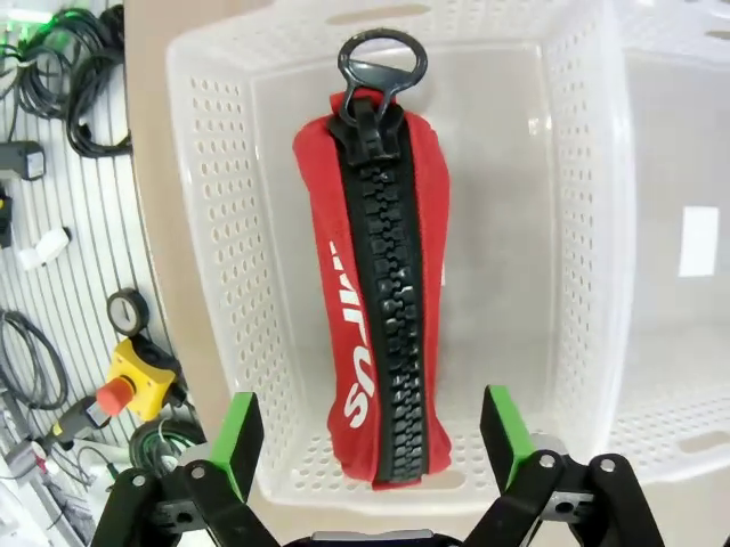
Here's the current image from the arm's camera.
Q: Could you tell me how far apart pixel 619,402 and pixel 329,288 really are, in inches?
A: 9.6 in
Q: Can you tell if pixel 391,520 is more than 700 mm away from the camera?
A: No
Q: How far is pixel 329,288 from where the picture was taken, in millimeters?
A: 188 mm
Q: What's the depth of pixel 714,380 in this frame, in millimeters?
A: 250 mm
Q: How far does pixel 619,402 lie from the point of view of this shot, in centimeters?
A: 26.8 cm
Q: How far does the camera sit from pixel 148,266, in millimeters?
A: 447 mm
